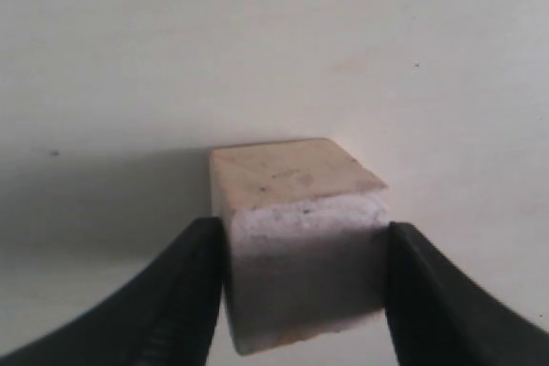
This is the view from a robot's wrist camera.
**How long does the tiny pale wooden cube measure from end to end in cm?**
5.4

